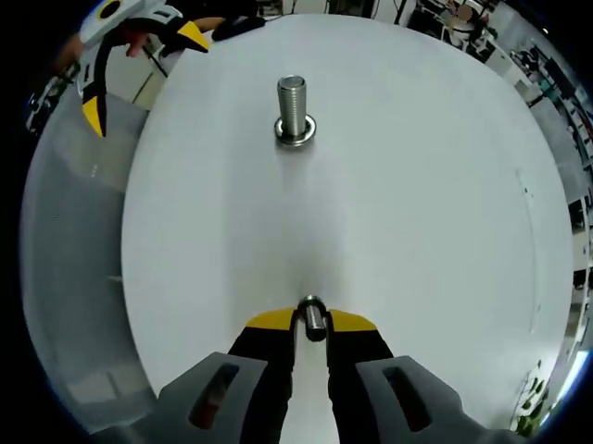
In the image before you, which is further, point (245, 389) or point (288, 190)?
point (288, 190)

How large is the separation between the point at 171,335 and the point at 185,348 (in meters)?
0.02

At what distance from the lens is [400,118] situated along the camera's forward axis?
0.17 metres

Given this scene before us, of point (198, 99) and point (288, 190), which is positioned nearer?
point (288, 190)

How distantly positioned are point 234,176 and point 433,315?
0.708 feet

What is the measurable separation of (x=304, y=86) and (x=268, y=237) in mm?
111

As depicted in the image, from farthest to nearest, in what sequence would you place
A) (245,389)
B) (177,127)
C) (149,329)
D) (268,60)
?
(268,60) → (177,127) → (149,329) → (245,389)

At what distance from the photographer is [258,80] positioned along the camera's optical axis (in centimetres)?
18.6

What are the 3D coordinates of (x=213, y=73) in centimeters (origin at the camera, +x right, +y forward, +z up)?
(-12.8, 19.4, 21.8)

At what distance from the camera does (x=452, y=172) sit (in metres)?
0.16

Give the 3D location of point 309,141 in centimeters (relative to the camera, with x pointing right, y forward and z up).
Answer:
(0.4, 15.2, 7.1)

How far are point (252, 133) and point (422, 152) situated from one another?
0.17 metres

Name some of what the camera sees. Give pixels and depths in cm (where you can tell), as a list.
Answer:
- worktop [418, 186]: 15.9 cm
- large bolt [291, 106]: 11.5 cm
- small bolt [312, 313]

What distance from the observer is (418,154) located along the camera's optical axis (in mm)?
166

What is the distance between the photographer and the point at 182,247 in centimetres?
14.7

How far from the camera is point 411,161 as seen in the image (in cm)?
16.4

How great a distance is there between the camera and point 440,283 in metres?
0.14

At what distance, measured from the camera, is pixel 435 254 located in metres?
0.15
